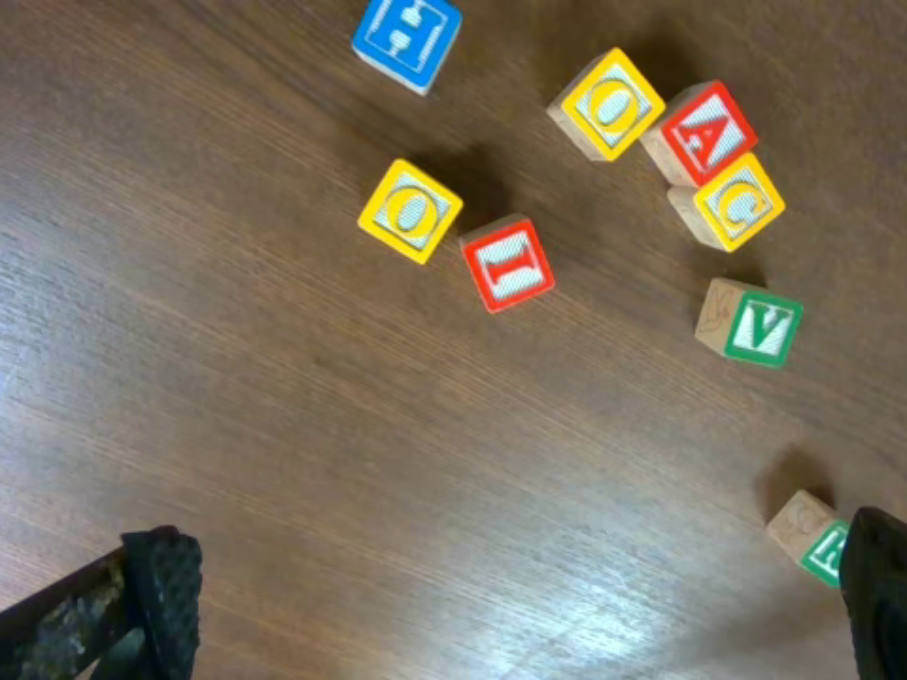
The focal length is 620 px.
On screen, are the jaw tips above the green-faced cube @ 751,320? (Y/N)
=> N
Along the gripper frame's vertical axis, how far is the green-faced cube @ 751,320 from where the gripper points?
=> down by 3.6 centimeters
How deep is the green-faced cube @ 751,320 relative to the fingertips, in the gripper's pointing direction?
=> approximately 17.1 centimeters
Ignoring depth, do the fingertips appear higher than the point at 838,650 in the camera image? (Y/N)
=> Y
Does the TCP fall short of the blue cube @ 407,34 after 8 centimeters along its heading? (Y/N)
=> Y
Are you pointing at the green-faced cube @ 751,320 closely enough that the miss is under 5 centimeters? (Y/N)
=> N
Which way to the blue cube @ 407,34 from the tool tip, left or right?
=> left
